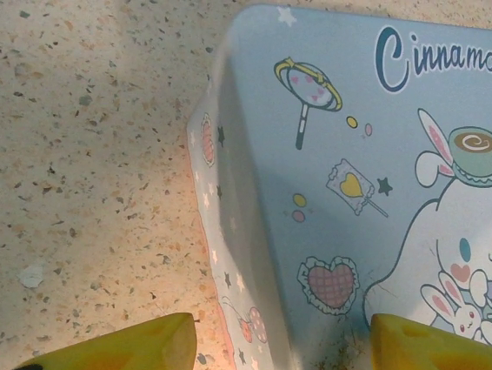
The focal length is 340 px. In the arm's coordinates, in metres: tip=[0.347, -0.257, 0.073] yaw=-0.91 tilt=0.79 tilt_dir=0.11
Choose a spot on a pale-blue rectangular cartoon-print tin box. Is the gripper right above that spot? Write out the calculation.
Pale-blue rectangular cartoon-print tin box: at (345, 173)
Going straight down, the gripper lands at: (280, 332)
Error right in the image: about 0.016 m
Error up in the image: about 0.046 m
Image right, in the arm's axes = (cos(yaw), sin(yaw)) = (cos(-0.91), sin(-0.91)) = (0.614, -0.790)
Image up, in the arm's axes = (-sin(yaw), cos(yaw)) = (0.790, 0.614)
Move = error right * image right + error up * image up = 0.016 * (0.614, -0.790) + 0.046 * (0.790, 0.614) = (0.046, 0.016) m
Goal = tip + move = (0.347, -0.257) + (0.046, 0.016) = (0.393, -0.241) m
Distance to move = sqrt(0.046^2 + 0.016^2) = 0.049 m
Lined up (within 0.02 m)? 0.049 >= 0.02, so no
